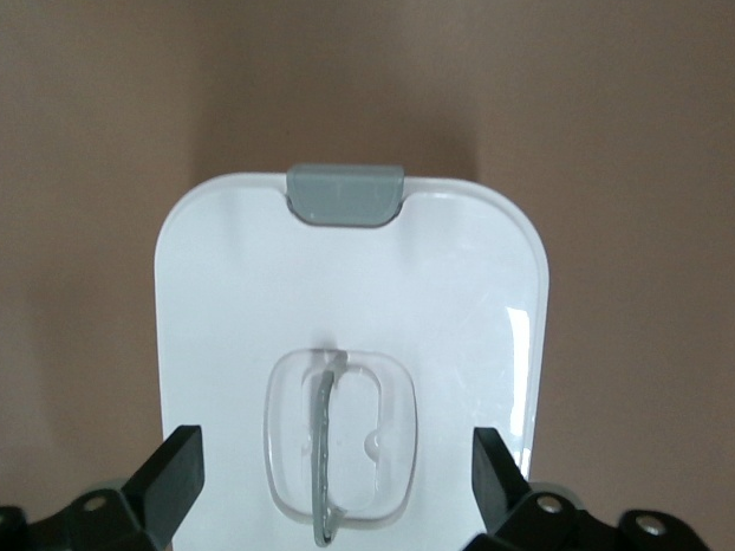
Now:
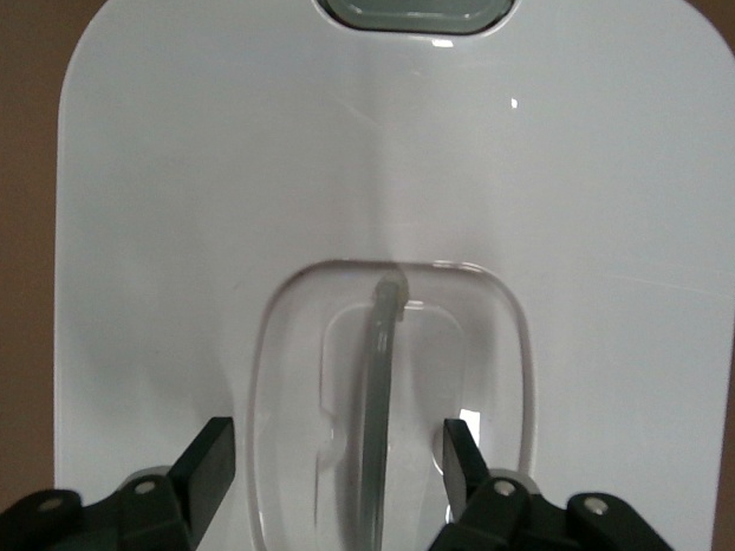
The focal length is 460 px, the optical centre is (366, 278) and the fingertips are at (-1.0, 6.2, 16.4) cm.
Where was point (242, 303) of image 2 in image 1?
[258, 369]
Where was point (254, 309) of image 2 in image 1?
[265, 372]
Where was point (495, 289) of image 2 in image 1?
[396, 364]
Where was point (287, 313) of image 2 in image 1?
[283, 373]
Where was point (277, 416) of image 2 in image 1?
[280, 427]
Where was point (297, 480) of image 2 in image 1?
[291, 459]
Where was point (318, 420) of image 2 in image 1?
[301, 429]
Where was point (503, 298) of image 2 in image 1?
[401, 369]
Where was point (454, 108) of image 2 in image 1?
[368, 267]
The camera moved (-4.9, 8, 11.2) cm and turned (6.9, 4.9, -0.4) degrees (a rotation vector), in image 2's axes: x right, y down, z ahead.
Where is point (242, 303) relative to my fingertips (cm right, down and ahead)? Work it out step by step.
Same point in image 1: (258, 369)
Lens distortion: small
With the camera's turn undone = (258, 369) rotated by (-6.9, -4.9, 0.4) degrees = (210, 430)
Parallax in y = 430 - 303 = 127 px
Pixels from centre = 430 - 278 = 152 px
Depth = (focal length * move down - pixels from centre * move ahead) / parallax = (460 * 8 - 152 * 11.2) / 127 = (3680 - 1702.4) / 127 = 1977.6 / 127 = 15.6 cm
Right of the camera = (x - centre x) * depth / focal length = (242 - 366) * 15.6 / 460 = -4.2 cm
Down from the camera = (y - centre y) * depth / focal length = (303 - 278) * 15.6 / 460 = 0.8 cm
Offset = (right, down, depth) - fingertips = (-4.2, 0.8, 15.6) - (-1.0, 6.2, 16.4) = (-3.2, -5.4, -0.8) cm
Between the fingers? no
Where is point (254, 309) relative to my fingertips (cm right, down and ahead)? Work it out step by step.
Same point in image 1: (265, 372)
Lens distortion: small
With the camera's turn undone = (265, 372) rotated by (-6.9, -4.9, 0.4) degrees = (218, 434)
Parallax in y = 434 - 309 = 125 px
Pixels from centre = 434 - 278 = 156 px
Depth = (focal length * move down - pixels from centre * move ahead) / parallax = (460 * 8 - 156 * 11.2) / 125 = (3680 - 1747.2) / 125 = 1932.8 / 125 = 15.5 cm
Right of the camera = (x - centre x) * depth / focal length = (254 - 366) * 15.5 / 460 = -3.8 cm
Down from the camera = (y - centre y) * depth / focal length = (309 - 278) * 15.5 / 460 = 1.0 cm
Offset = (right, down, depth) - fingertips = (-3.8, 1.0, 15.5) - (-1.0, 6.2, 16.4) = (-2.8, -5.2, -0.9) cm
Between the fingers? no
